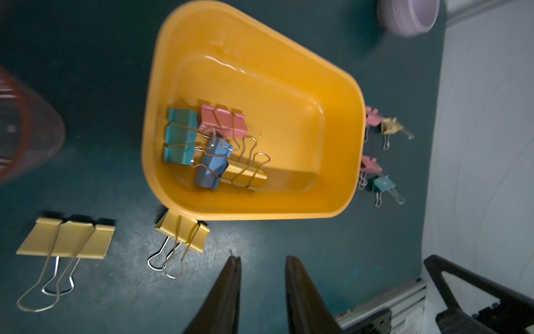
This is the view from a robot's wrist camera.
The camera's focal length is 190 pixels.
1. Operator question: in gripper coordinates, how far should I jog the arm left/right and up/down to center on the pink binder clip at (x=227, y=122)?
4.0 cm to the left and 3.2 cm up
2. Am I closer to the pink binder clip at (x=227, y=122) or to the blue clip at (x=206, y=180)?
the blue clip
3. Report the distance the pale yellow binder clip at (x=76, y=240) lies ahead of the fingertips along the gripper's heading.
4.6 cm
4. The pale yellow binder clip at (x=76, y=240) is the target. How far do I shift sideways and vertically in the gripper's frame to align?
15.2 cm to the left and 3.5 cm down
